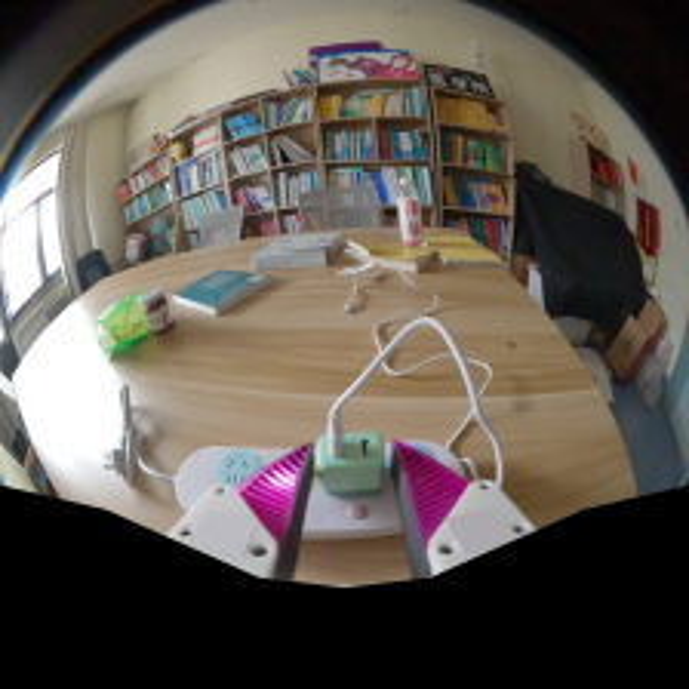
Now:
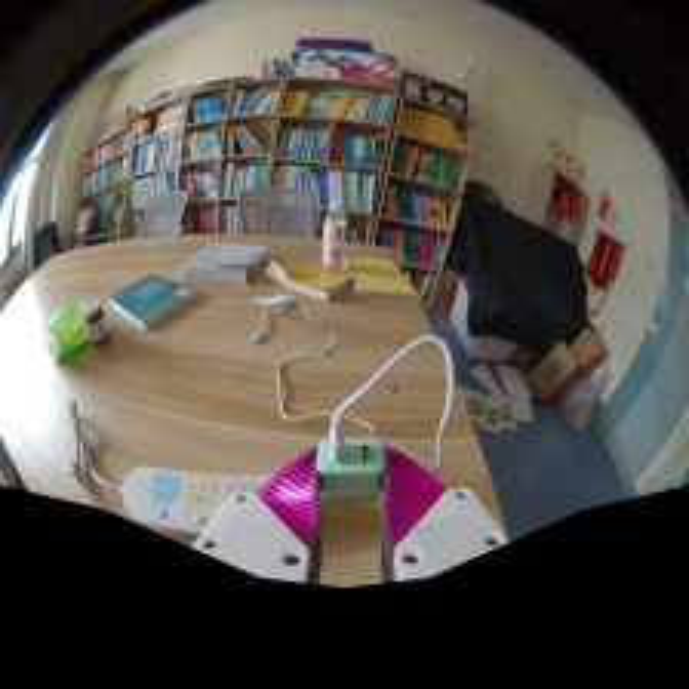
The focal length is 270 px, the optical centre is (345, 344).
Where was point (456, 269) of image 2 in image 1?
[524, 252]
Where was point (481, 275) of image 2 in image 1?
[550, 254]
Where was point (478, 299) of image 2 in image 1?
[551, 280]
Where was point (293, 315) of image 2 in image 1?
[385, 286]
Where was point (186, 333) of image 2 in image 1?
[265, 313]
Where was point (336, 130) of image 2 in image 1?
[379, 128]
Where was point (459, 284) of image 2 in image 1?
[530, 268]
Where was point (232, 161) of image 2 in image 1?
[282, 171]
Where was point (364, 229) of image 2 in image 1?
[429, 222]
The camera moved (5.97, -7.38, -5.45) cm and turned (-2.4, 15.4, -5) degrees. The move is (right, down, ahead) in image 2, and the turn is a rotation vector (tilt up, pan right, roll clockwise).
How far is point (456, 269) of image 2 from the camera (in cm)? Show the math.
Same point in image 1: (524, 252)
Lens distortion: too large to triangulate
Depth: about 198.3 cm
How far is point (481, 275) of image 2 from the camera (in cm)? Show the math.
Same point in image 1: (550, 254)
Lens distortion: too large to triangulate
Depth: about 162.2 cm
